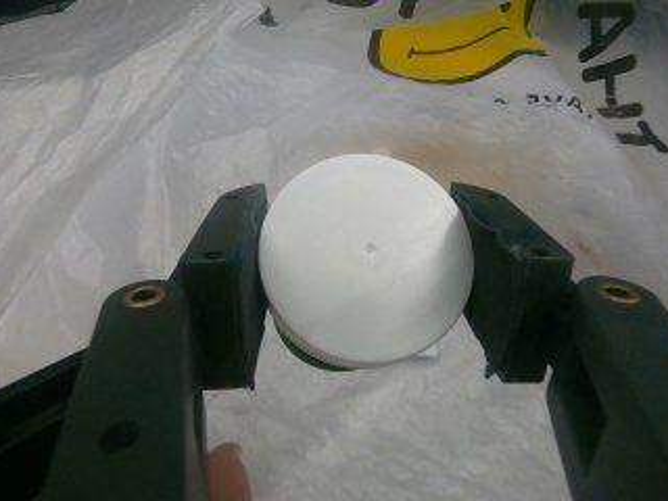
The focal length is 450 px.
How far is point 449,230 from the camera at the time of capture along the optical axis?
0.099 metres

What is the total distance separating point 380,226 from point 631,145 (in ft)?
0.532

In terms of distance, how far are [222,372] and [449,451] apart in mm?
135

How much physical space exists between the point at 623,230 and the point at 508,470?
172mm

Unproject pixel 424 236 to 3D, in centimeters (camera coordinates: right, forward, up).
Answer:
(2.0, 9.8, 0.3)

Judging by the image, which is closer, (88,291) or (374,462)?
(374,462)

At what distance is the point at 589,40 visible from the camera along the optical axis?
190 millimetres

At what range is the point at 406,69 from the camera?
0.272 metres

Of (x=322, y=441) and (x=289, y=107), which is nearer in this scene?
(x=322, y=441)

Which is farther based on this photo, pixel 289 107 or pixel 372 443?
pixel 289 107

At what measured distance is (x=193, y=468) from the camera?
4.9 cm

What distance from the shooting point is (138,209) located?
0.797 feet

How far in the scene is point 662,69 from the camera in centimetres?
16.9

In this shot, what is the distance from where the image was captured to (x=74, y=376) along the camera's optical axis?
6.9cm

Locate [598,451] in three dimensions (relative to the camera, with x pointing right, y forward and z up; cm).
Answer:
(3.5, 6.0, -2.7)

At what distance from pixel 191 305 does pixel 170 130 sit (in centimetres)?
22.8

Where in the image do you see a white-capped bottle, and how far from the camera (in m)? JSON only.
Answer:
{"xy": [366, 261], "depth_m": 0.095}

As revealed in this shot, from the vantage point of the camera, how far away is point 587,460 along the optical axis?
0.065 meters
